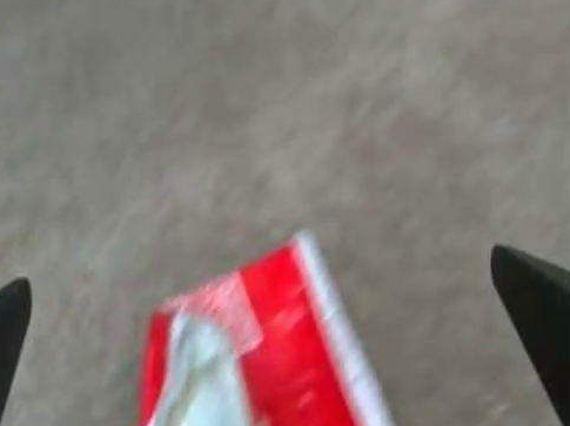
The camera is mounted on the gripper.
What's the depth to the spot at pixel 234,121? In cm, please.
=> It's 27.2 centimetres away.
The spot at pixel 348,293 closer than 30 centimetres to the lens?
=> Yep.
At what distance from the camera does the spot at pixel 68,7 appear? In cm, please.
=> Maybe 31.0 centimetres.
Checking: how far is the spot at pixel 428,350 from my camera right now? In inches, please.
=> About 8.8 inches.
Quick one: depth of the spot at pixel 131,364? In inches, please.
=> I'd estimate 8.8 inches.
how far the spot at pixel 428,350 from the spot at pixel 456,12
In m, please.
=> I'd say 0.137 metres.
